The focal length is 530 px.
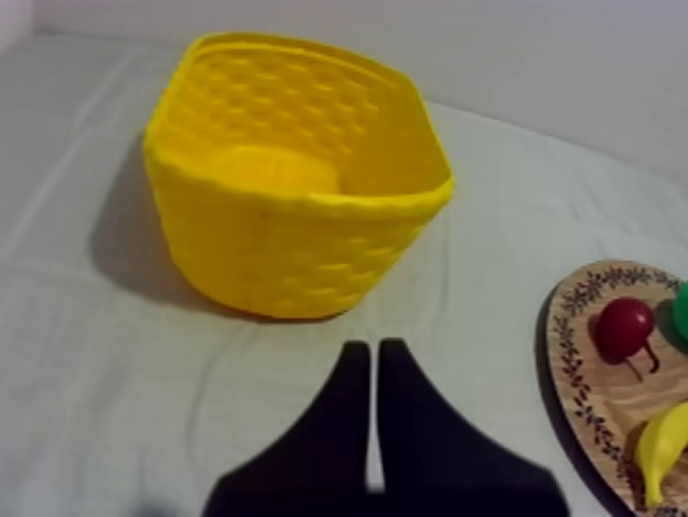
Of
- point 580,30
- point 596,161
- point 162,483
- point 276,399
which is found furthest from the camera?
point 596,161

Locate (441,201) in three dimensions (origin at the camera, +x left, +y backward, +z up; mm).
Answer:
(-58, -314, 34)

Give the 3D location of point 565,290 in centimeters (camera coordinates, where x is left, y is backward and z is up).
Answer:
(-19.8, -44.8, -2.9)

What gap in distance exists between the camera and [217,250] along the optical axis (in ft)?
1.03

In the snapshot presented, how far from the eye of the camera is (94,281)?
0.36 meters

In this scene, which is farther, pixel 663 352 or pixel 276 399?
pixel 663 352

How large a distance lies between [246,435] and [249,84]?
0.30 m

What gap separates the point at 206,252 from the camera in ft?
1.04

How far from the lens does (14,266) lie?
0.35 metres

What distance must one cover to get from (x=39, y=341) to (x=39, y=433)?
0.07 meters

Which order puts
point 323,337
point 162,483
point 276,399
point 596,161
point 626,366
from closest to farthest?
point 162,483 < point 276,399 < point 323,337 < point 626,366 < point 596,161

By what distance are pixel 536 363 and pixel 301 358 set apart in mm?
184

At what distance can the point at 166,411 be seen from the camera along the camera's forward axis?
0.969ft

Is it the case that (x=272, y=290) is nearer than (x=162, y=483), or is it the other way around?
(x=162, y=483)

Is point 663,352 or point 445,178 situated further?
point 663,352

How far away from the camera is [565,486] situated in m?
0.31

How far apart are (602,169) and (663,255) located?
176 mm

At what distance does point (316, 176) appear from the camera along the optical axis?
492mm

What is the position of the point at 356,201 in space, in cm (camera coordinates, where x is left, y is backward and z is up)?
(-0.7, -28.8, 3.1)

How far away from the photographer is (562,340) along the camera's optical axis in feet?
1.31

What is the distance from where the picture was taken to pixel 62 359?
0.989 feet

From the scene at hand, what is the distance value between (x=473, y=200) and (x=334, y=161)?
15.7 centimetres

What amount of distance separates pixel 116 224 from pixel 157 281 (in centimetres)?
7.4
